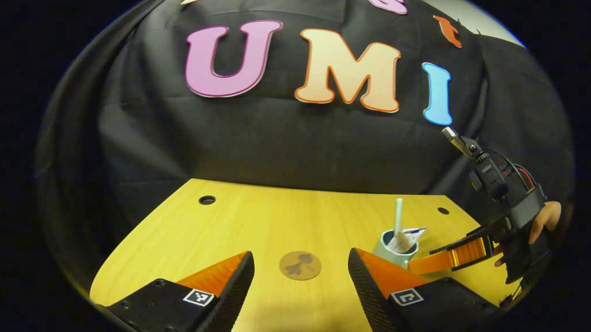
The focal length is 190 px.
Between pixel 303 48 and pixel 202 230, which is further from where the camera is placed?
pixel 303 48

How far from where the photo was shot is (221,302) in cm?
6.2

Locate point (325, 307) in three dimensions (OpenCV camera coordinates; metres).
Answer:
(0.047, 0.262, 0.211)

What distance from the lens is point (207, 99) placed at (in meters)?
0.473

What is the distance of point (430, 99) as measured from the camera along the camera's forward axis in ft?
1.675

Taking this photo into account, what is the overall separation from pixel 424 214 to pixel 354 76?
1.882ft

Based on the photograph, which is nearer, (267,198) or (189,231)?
(189,231)

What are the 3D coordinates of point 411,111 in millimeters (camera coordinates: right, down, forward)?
(405, -226, 530)

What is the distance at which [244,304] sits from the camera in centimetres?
20.3

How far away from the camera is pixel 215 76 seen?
0.442 metres

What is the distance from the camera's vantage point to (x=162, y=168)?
52.9 cm

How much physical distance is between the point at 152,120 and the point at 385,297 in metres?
0.713

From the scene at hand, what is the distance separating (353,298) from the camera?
0.227m

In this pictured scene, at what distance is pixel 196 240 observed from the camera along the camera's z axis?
0.333 m

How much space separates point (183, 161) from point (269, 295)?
0.542m

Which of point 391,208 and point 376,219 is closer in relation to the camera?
point 376,219

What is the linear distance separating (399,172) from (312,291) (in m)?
0.568
